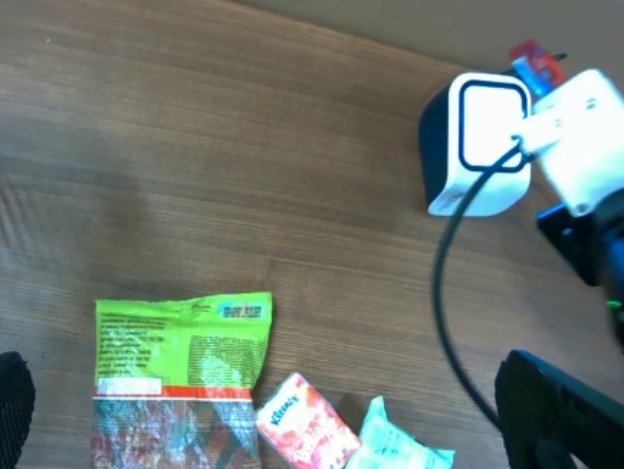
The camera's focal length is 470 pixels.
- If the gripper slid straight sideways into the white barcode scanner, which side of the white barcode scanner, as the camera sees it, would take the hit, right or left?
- left
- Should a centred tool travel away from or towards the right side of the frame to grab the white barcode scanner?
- towards
